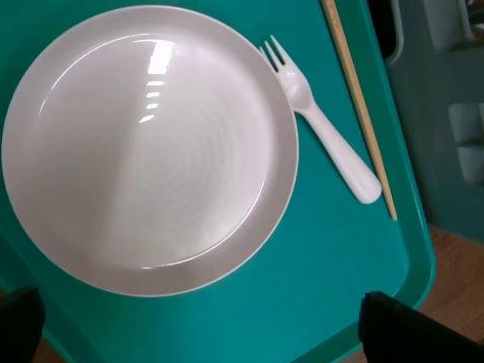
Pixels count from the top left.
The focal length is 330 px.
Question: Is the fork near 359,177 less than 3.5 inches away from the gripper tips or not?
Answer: No.

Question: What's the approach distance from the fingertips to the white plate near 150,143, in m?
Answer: 0.142 meters ahead.

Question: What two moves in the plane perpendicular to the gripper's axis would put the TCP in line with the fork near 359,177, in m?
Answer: To center the fork near 359,177 on the tool axis, the gripper moves 0.124 meters to the right and 0.037 meters down.

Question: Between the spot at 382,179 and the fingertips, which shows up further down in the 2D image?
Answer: In the 2D image, the fingertips appear further down.

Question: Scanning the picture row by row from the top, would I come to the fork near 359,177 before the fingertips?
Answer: Yes.

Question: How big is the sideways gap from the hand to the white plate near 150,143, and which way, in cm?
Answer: For the white plate near 150,143: 3.4 centimeters to the left.

